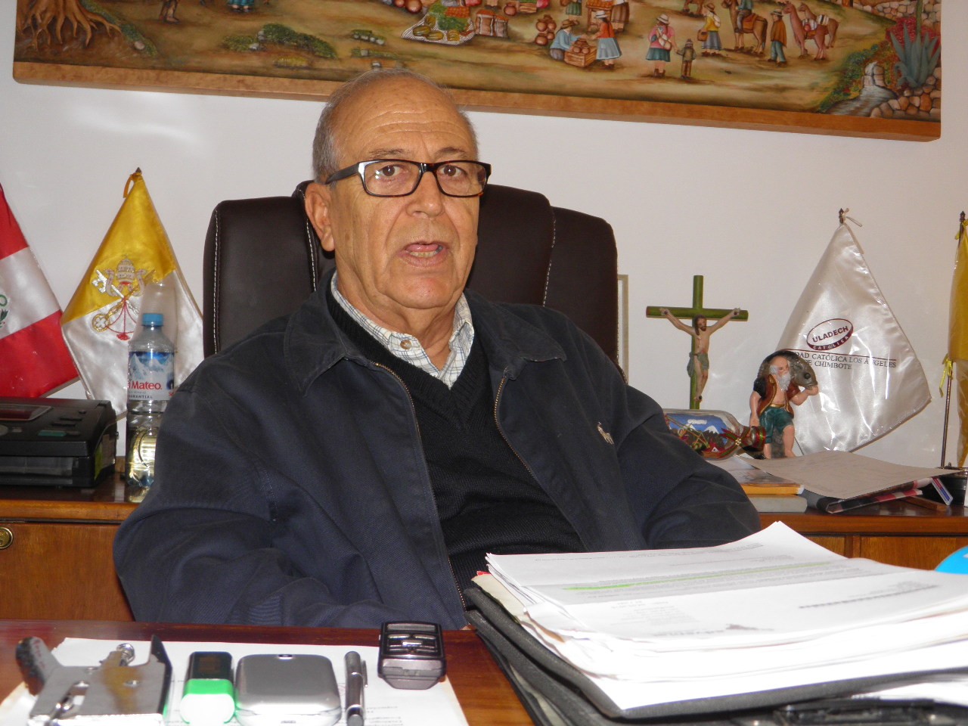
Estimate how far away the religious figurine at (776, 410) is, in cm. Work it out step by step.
Edges: (800, 356), (763, 455)
True span ≈ 16.3 cm
Span in the image = √((800 − 763)² + (455 − 356)²) = 106 px
Focal length ≈ 1230 px
Depth = focal length × true span / span in the image = 1230 × 16.3 / 106 = 189.1 cm
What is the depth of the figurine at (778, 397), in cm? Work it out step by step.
Edges: (802, 357), (764, 457)
True span ≈ 16.4 cm
Span in the image = √((802 − 764)² + (457 − 357)²) = 107 px
Depth = focal length × true span / span in the image = 1230 × 16.4 / 107 = 188.5 cm
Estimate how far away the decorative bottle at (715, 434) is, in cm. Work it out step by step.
Edges: (670, 429), (766, 434)
True span ≈ 14.5 cm
Span in the image = √((766 − 670)² + (434 − 429)²) = 96 px
Depth = focal length × true span / span in the image = 1230 × 14.5 / 96 = 185.8 cm
